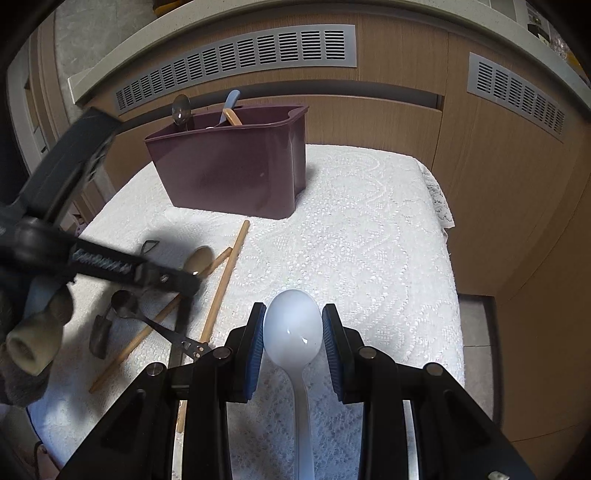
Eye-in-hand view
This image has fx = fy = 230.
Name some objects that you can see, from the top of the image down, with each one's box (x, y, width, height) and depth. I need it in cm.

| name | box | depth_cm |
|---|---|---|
| metal spoon | [172, 94, 20, 36] | 22.7 |
| purple plastic bin | [145, 105, 163, 114] | 19.4 |
| wooden chopstick | [222, 108, 21, 18] | 21.4 |
| white lace tablecloth | [30, 145, 434, 335] | 21.1 |
| wooden chopstick | [176, 220, 74, 213] | 15.3 |
| wooden chopstick | [89, 247, 143, 147] | 13.8 |
| metal spoon | [111, 290, 100, 69] | 16.1 |

